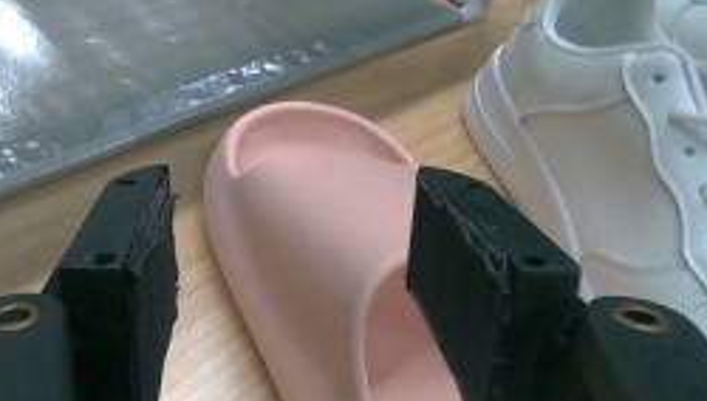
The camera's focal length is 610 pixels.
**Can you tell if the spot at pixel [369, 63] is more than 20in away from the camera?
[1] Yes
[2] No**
2

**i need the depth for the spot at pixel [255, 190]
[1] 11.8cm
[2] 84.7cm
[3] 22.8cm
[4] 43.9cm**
3

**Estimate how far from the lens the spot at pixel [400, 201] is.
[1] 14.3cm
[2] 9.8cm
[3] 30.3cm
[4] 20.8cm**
4

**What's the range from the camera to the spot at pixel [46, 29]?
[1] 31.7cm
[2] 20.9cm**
1

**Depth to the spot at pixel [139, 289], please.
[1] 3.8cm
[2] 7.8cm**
2

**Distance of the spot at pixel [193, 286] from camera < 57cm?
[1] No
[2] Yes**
2

